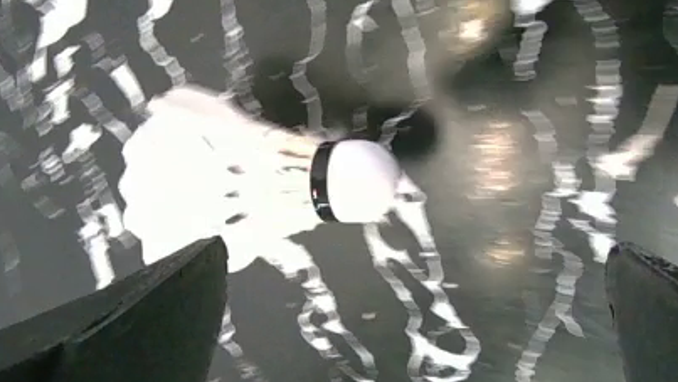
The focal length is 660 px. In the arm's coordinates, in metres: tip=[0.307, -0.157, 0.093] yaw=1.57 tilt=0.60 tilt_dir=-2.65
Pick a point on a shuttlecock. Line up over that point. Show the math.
Shuttlecock: at (270, 170)
Spot straight below the gripper: (491, 146)
Error right in the image ~ -0.065 m
Error up in the image ~ -0.005 m
Image right, in the arm's axes = (cos(yaw), sin(yaw)) = (cos(1.57), sin(1.57)) = (0.001, 1.000)
Image up, in the arm's axes = (-sin(yaw), cos(yaw)) = (-1.000, 0.001)
Move = error right * image right + error up * image up = -0.065 * (0.001, 1.000) + (-0.005) * (-1.000, 0.001) = (0.005, -0.065) m
Goal = tip + move = (0.307, -0.157) + (0.005, -0.065) = (0.312, -0.222) m
Distance to move = sqrt(0.005**2 + (-0.065)**2) = 0.065 m
Lined up already (within 0.02 m)? 0.065 >= 0.02, so no
